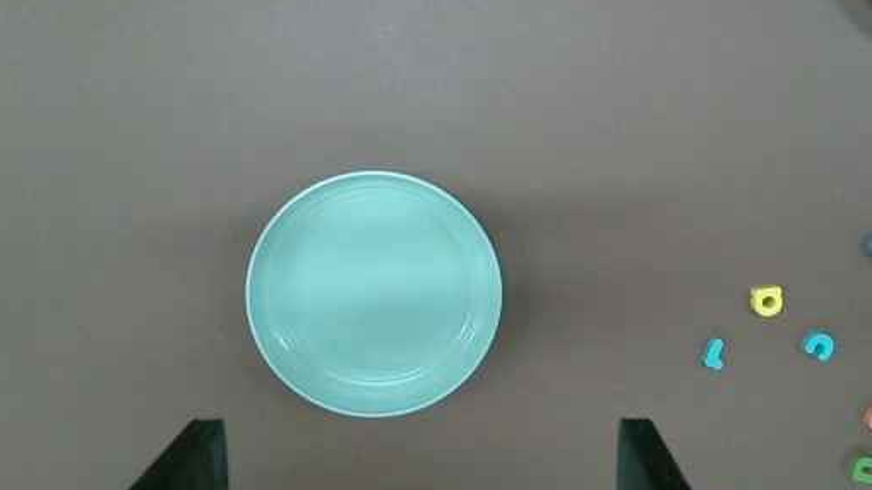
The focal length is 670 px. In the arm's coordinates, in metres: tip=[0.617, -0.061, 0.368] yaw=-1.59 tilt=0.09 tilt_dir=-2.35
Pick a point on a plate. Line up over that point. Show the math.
Plate: pixel (376, 285)
Where the gripper would land: (424, 195)
Error right in the picture: about -0.041 m
Error up in the picture: about -0.074 m
Picture right, in the arm's axes = (cos(yaw), sin(yaw)) = (cos(-1.59), sin(-1.59)) = (-0.019, -1.000)
Picture up, in the arm's axes = (-sin(yaw), cos(yaw)) = (1.000, -0.019)
Move = error right * picture right + error up * picture up = -0.041 * (-0.019, -1.000) + (-0.074) * (1.000, -0.019) = (-0.073, 0.042) m
New position = tip + move = (0.617, -0.061) + (-0.073, 0.042) = (0.544, -0.019) m
Length of the move = sqrt((-0.073)^2 + 0.042^2) = 0.084 m
Lined up before moving (within 0.02 m)? 0.084 >= 0.02, so no
